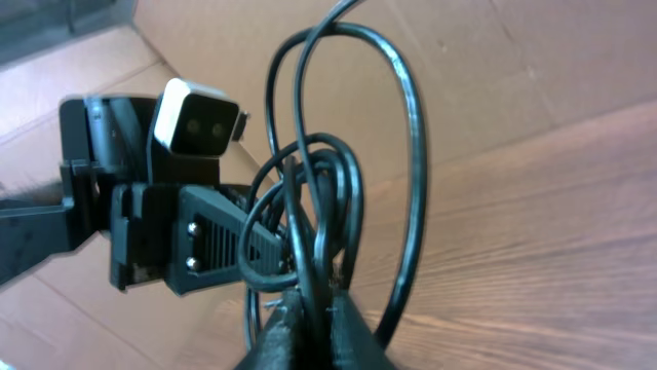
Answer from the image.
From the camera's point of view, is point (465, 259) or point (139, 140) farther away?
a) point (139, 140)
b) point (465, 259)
b

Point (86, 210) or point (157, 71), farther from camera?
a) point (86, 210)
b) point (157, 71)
b

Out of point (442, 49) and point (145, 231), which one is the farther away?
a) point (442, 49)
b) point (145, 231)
a

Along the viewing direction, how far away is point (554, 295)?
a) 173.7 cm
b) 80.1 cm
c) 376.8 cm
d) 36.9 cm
d

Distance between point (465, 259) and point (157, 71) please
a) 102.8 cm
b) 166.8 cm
a

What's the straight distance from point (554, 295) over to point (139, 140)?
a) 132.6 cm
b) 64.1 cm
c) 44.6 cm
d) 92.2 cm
c

